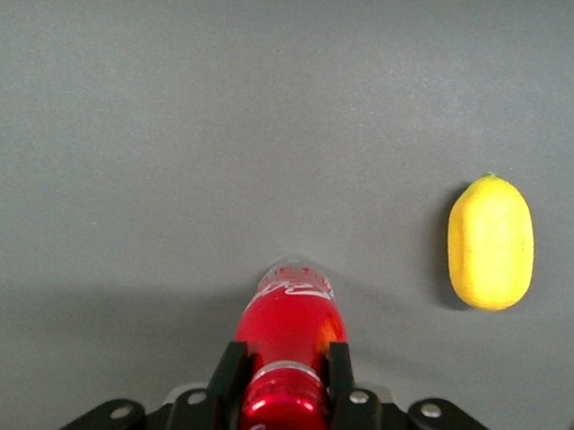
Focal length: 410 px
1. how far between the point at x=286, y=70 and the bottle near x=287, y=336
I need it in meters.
0.199 m
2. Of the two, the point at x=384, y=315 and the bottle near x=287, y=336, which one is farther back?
The point at x=384, y=315
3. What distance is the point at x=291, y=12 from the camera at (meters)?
0.284 m
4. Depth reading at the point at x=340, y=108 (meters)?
0.284 m
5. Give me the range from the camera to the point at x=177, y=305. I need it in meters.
0.293 m
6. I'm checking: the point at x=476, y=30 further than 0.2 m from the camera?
Yes
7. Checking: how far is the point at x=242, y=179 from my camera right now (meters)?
0.288 m
